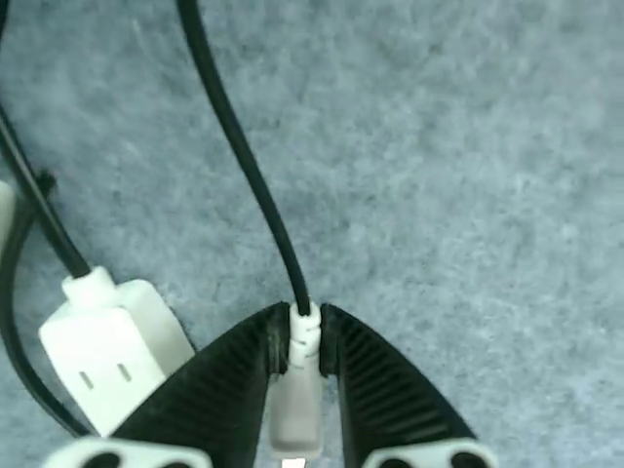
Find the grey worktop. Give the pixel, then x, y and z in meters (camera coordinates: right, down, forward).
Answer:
(468,147), at (0.037, -0.022, 0.112)

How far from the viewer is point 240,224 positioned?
4.81 inches

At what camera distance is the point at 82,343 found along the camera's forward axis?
0.386 ft

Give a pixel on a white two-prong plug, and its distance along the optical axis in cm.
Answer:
(295, 390), 11.8 cm

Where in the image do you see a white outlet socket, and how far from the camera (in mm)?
[108, 355], 119 mm

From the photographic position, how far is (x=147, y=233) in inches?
4.89

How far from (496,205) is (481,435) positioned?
8.2 centimetres

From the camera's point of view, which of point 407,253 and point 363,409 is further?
point 407,253

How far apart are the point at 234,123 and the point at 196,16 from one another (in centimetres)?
2.5

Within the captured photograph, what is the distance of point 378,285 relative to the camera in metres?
0.128

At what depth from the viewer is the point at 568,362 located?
0.448 feet

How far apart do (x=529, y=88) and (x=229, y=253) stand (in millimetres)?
89

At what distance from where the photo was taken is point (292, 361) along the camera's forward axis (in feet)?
0.379

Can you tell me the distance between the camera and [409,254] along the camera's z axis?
0.407 ft

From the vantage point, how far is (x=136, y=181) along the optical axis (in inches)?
4.66

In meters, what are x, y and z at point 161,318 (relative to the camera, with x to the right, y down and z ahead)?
(-0.047, 0.024, 0.128)

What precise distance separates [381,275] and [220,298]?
0.048 metres

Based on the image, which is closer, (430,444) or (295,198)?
(430,444)

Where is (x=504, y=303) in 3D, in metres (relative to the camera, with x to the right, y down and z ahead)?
(0.053, 0.020, 0.129)
